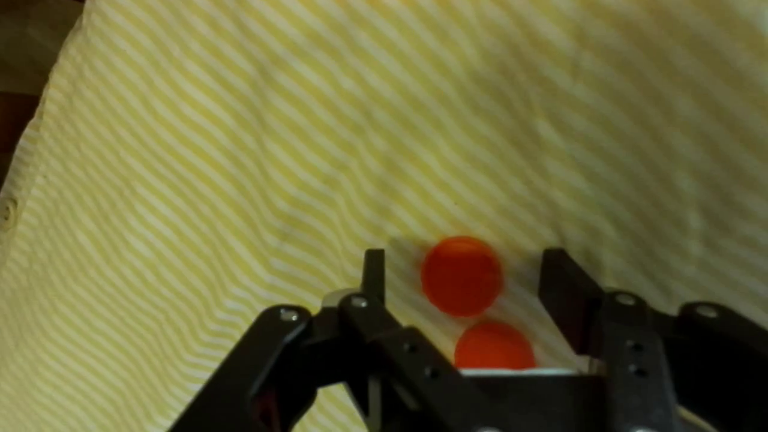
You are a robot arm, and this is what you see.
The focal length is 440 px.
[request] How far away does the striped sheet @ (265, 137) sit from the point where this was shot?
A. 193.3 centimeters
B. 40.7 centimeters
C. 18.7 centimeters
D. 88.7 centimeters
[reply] C. 18.7 centimeters
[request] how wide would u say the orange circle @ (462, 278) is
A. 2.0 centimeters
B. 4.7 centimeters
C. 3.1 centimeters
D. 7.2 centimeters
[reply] C. 3.1 centimeters
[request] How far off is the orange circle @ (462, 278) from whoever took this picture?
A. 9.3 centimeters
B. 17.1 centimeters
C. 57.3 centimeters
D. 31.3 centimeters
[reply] B. 17.1 centimeters
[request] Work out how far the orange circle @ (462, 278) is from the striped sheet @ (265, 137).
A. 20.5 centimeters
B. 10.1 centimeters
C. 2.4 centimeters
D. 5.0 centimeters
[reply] B. 10.1 centimeters
